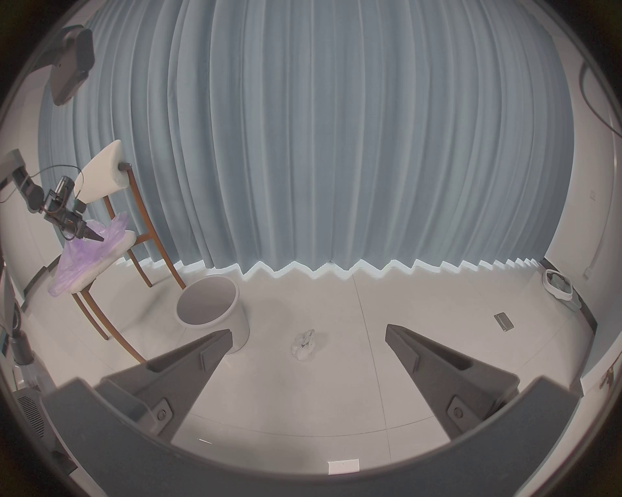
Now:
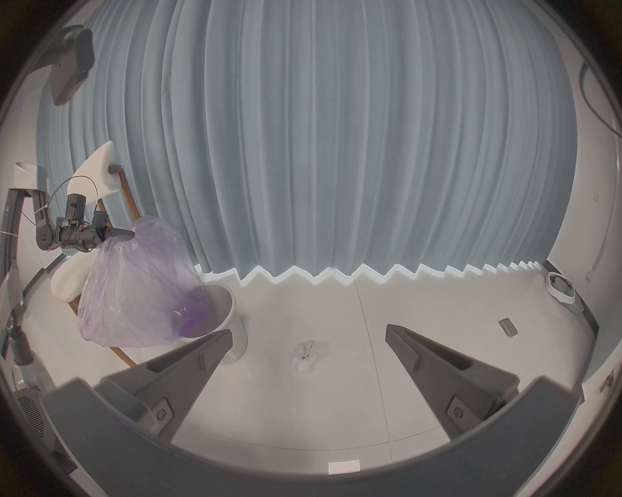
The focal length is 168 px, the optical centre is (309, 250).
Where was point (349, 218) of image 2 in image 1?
[346, 215]
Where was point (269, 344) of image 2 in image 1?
[270, 335]
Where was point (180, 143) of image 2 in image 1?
[186, 143]
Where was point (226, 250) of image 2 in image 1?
[229, 246]
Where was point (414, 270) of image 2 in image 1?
[410, 265]
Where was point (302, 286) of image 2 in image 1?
[301, 280]
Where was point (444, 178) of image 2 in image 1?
[438, 176]
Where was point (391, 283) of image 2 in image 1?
[388, 278]
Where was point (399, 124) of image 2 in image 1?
[393, 125]
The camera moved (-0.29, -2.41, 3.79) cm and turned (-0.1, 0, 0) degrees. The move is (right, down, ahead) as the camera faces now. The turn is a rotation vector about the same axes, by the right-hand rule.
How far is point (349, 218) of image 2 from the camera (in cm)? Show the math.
In image 1: (346, 215)
Lens distortion: small
Without the rotation = (346, 215) rotated by (0.1, 0, 0) degrees = (346, 215)
Disparity in x = 346 - 349 = -3 px, too small to triangulate
Estimated depth ≈ 72.7 cm
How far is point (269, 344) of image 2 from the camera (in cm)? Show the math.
In image 1: (270, 335)
Lens distortion: too large to triangulate
Estimated depth ≈ 59.3 cm
